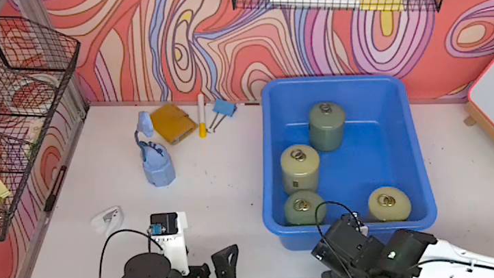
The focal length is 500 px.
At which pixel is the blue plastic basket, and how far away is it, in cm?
(380, 178), 106.9 cm
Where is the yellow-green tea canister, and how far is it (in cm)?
(384, 204), 93.0 cm
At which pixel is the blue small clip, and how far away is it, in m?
(223, 109), 1.215 m
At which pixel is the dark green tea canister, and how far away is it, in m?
(328, 119), 1.086 m
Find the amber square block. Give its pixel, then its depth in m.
(174, 124), 1.168 m
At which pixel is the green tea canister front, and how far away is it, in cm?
(301, 206), 92.5 cm
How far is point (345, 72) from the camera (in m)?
1.212
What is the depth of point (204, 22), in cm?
109.2
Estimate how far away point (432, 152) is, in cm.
113.7
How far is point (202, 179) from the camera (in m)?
1.088
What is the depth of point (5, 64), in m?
0.902
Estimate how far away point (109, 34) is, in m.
1.113
